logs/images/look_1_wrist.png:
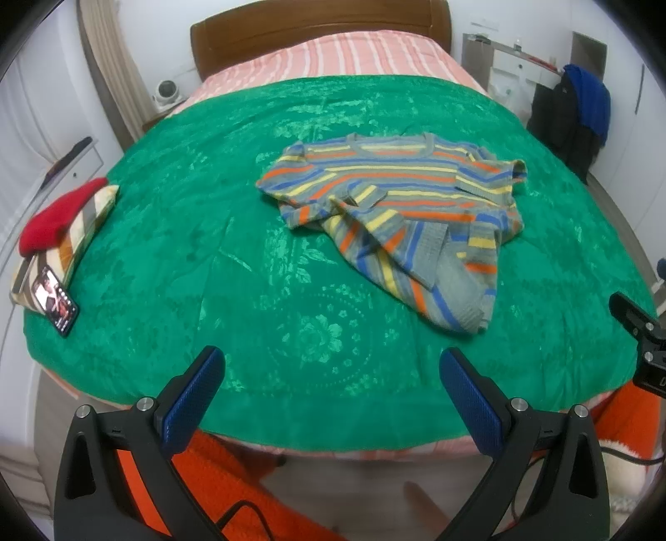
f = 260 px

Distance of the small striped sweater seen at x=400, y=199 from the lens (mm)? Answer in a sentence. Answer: The small striped sweater seen at x=400, y=199 appears at a camera distance of 347 mm.
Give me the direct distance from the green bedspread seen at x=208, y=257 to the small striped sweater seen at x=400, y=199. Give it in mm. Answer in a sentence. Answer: The distance from the green bedspread seen at x=208, y=257 to the small striped sweater seen at x=400, y=199 is 281 mm.
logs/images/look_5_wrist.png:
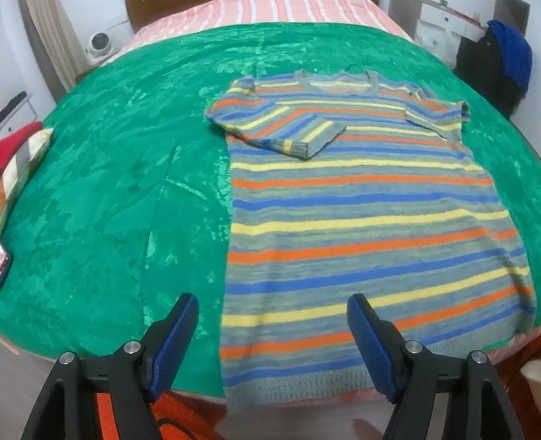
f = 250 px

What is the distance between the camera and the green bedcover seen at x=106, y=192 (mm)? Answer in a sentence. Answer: Seen from the camera, the green bedcover seen at x=106, y=192 lies at a depth of 283 mm.
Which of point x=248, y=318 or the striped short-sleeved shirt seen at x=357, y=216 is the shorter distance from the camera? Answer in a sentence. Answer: Out of point x=248, y=318 and the striped short-sleeved shirt seen at x=357, y=216, closest to the camera is point x=248, y=318.
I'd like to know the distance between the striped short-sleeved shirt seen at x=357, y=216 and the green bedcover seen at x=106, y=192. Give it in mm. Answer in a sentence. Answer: In the real scene, the striped short-sleeved shirt seen at x=357, y=216 and the green bedcover seen at x=106, y=192 are separated by 318 mm, point to point.
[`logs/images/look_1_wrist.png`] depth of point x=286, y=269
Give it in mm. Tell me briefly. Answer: In camera coordinates, point x=286, y=269 has a depth of 298 mm.
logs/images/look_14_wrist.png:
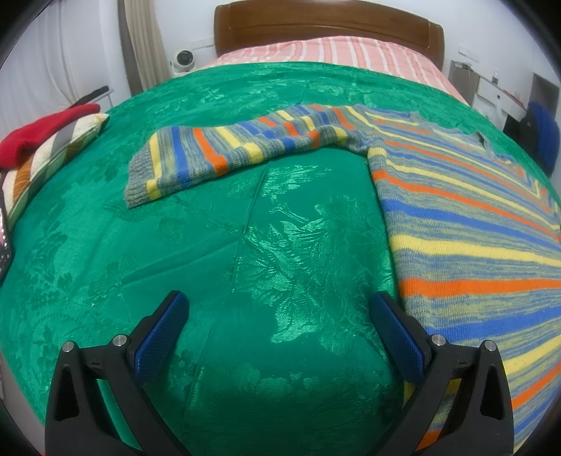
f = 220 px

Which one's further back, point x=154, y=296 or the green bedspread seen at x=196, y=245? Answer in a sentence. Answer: Comparing how far point x=154, y=296 and the green bedspread seen at x=196, y=245 are from the camera, the farther is the green bedspread seen at x=196, y=245.
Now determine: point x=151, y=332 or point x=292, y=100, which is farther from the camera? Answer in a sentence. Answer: Of the pair point x=151, y=332 and point x=292, y=100, the one farther out is point x=292, y=100.
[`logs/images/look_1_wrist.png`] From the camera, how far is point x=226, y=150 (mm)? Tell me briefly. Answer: The depth of point x=226, y=150 is 506 mm.
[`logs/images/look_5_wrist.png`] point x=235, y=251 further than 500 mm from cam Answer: no
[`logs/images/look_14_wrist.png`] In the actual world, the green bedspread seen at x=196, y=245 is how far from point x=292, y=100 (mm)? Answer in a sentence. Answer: The actual distance between the green bedspread seen at x=196, y=245 and point x=292, y=100 is close to 270 mm.
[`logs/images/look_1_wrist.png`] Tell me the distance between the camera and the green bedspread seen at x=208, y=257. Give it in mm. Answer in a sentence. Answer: The camera's distance to the green bedspread seen at x=208, y=257 comes out to 325 mm.
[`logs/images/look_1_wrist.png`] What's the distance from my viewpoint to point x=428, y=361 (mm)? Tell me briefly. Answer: The depth at point x=428, y=361 is 226 mm.
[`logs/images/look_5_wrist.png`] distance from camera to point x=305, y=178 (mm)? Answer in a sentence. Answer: Seen from the camera, point x=305, y=178 lies at a depth of 263 mm.
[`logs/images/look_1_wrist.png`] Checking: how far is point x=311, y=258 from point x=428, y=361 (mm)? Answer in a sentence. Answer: A string stretched from point x=311, y=258 to point x=428, y=361 would measure 173 mm.
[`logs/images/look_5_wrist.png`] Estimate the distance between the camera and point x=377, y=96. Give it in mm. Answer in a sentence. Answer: Relative to the camera, point x=377, y=96 sits at a depth of 379 mm.
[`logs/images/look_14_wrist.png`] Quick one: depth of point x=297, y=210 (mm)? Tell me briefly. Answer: From the lens, point x=297, y=210 is about 127 mm away.
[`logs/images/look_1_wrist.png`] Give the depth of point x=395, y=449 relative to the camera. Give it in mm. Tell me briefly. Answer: The distance between the lens and point x=395, y=449 is 197 mm.
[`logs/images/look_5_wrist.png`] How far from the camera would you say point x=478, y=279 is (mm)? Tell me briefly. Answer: Point x=478, y=279 lies at roughly 185 mm from the camera.
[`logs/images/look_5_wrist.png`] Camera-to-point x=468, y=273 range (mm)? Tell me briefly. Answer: Measured from the camera, point x=468, y=273 is 190 mm away.
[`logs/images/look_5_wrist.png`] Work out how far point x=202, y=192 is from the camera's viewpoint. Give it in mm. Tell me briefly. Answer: The z-distance from the camera to point x=202, y=192 is 265 mm.
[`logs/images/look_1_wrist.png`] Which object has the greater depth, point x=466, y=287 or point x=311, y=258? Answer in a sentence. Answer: Seen from the camera, of point x=466, y=287 and point x=311, y=258 the further one is point x=311, y=258.
